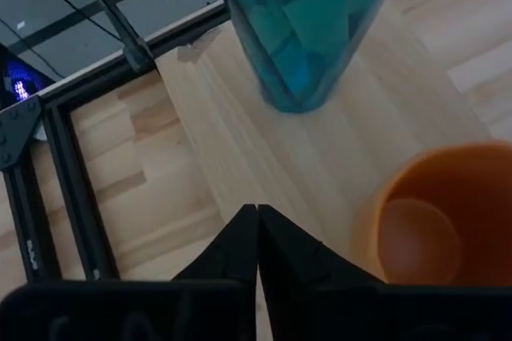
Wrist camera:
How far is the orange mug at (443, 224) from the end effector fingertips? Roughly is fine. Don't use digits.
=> seventeen centimetres
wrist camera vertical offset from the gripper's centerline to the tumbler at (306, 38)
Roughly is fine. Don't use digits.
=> six centimetres up
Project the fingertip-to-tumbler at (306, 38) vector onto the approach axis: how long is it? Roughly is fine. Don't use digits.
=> five centimetres
